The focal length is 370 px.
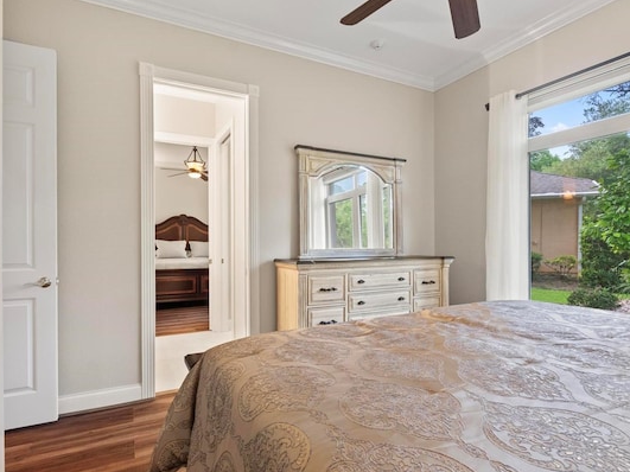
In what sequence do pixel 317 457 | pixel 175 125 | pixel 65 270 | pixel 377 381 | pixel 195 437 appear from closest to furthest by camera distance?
pixel 317 457 < pixel 377 381 < pixel 195 437 < pixel 65 270 < pixel 175 125

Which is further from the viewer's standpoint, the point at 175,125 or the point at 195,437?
the point at 175,125

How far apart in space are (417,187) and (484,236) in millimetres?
871

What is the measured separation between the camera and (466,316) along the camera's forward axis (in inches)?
67.4

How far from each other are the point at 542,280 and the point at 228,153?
11.5ft

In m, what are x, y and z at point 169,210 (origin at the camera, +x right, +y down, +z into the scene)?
(-2.85, -0.50, 7.17)

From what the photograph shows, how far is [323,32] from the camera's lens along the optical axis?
310cm

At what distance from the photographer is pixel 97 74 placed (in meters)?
2.57

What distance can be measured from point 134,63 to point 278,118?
1173 mm

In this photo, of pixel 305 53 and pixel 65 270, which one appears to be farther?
pixel 305 53

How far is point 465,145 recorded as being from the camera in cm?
373

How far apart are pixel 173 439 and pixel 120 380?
1.67 m

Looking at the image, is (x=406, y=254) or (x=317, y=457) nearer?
(x=317, y=457)

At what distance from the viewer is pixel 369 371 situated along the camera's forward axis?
1.02 m

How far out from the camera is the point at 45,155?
7.50ft

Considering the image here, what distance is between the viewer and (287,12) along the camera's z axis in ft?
9.28

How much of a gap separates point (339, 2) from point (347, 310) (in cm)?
234

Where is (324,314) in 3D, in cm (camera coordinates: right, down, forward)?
(7, 62, 293)

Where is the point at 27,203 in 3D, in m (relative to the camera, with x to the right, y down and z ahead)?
(-1.76, -0.20, 2.23)

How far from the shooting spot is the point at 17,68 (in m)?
2.20

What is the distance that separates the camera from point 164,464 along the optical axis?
1.26 m

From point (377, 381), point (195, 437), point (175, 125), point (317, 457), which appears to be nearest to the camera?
point (317, 457)

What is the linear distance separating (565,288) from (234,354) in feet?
9.71
